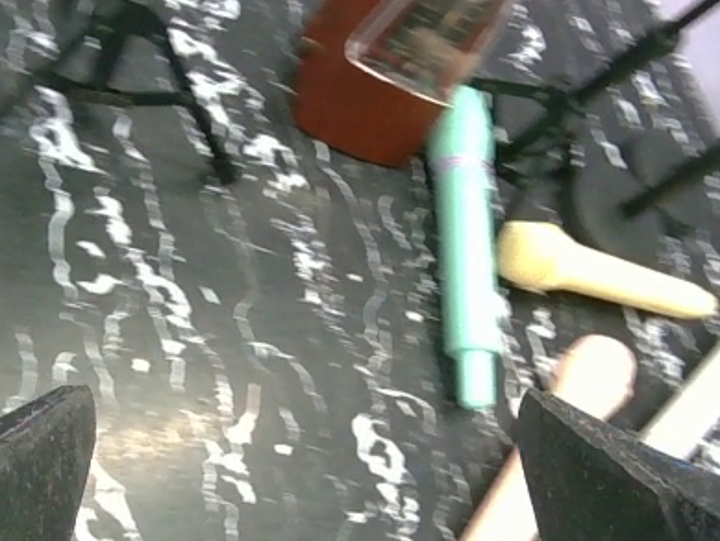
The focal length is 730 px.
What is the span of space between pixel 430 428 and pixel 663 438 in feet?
0.643

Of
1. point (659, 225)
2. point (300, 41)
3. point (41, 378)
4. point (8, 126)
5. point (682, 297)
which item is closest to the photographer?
point (41, 378)

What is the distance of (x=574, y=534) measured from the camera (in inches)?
4.68

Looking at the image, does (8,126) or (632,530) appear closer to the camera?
(632,530)

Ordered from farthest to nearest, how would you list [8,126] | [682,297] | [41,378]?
1. [682,297]
2. [8,126]
3. [41,378]

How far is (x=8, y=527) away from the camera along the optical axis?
0.335 ft

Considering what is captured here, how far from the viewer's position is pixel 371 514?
1.340 ft

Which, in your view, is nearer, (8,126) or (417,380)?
(8,126)

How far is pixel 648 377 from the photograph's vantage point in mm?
591

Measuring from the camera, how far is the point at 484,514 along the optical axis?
0.428 metres

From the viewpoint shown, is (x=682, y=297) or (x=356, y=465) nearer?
(x=356, y=465)

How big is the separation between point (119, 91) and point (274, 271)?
0.440ft

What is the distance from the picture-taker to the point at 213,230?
427 millimetres

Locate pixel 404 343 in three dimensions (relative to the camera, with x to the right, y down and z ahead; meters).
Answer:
(0.028, 0.048, 0.471)

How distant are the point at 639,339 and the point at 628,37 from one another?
36.2 centimetres

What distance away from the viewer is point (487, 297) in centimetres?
48.2

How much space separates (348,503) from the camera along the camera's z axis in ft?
1.322

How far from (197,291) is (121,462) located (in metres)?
0.105

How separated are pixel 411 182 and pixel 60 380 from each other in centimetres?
28.8

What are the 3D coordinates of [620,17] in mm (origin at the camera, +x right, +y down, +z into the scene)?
(277, -268, 806)

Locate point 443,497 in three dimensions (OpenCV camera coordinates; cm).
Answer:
(5.1, 13.9, 43.9)

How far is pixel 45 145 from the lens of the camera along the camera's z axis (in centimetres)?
39.0

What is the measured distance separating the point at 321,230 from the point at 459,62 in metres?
0.135
